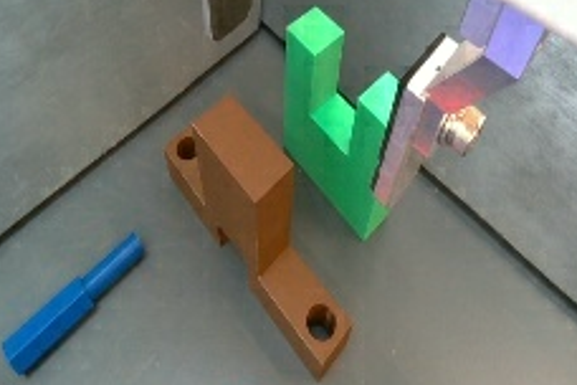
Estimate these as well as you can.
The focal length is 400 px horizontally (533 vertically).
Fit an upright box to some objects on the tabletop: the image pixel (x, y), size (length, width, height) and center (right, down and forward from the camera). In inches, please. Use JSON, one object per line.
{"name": "brown block with holes", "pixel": [229, 168], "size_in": [7.0, 1.3, 4.0], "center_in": [-1.2, 0.2, 10.8]}

